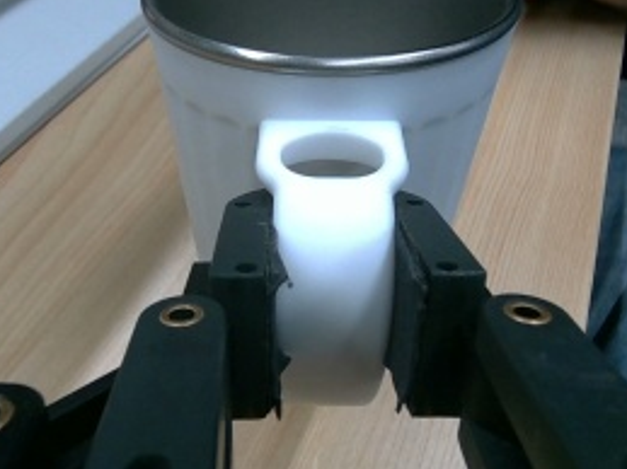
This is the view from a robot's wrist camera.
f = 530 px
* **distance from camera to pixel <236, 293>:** 7.5 centimetres
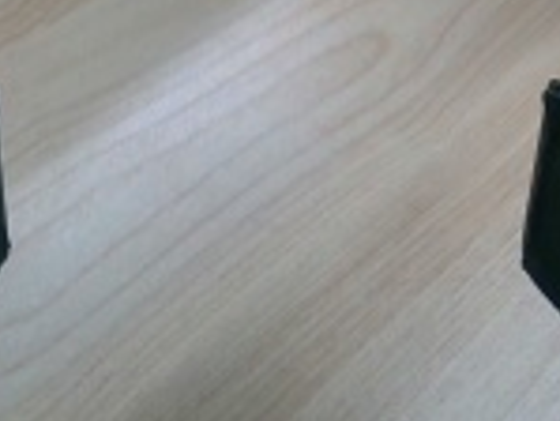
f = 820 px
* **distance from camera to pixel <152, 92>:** 16.1 centimetres
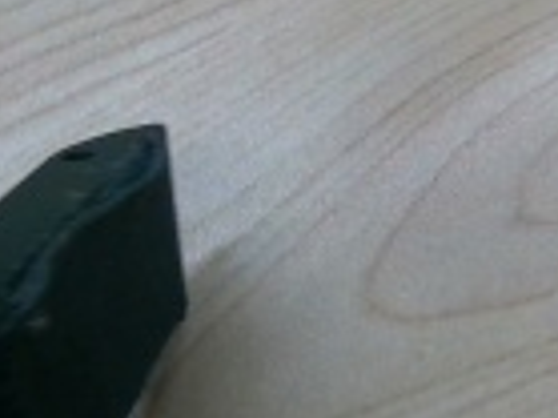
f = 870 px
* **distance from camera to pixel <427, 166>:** 10.9 centimetres
